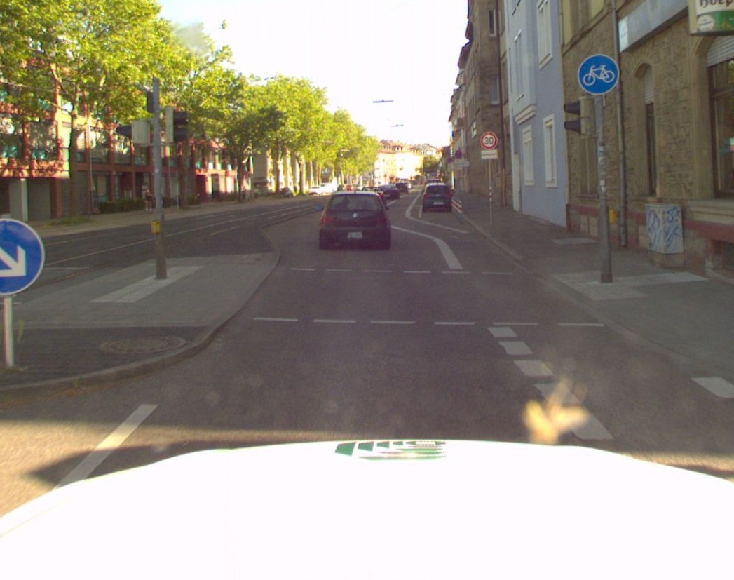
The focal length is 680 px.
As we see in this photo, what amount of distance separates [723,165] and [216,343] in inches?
316

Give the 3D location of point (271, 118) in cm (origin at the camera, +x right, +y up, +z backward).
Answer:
(-924, 1652, -6495)

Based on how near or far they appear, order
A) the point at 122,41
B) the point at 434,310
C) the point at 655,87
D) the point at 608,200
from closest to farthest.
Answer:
the point at 434,310
the point at 655,87
the point at 608,200
the point at 122,41

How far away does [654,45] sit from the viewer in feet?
37.7

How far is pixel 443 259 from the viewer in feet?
45.4

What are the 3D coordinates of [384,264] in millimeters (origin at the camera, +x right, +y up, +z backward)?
(360, 532, -13305)

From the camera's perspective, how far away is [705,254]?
33.2 ft

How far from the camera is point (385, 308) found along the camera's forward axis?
28.8ft

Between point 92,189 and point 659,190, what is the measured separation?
44596mm

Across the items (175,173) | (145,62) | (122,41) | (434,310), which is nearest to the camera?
(434,310)

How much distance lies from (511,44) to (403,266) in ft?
59.5

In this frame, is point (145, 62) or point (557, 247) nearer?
point (557, 247)

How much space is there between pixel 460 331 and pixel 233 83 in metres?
53.1

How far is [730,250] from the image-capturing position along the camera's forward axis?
962 cm

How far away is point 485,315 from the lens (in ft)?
26.9

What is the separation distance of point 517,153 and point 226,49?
30.0 metres

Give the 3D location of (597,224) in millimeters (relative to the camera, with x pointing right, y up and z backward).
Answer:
(5487, 1542, -15967)

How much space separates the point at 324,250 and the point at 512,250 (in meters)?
4.34

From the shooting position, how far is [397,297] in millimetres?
9454

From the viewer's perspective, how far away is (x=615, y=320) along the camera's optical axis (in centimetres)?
762

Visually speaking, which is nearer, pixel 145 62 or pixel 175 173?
pixel 145 62

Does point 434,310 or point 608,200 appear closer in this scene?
point 434,310

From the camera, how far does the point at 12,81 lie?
113 ft
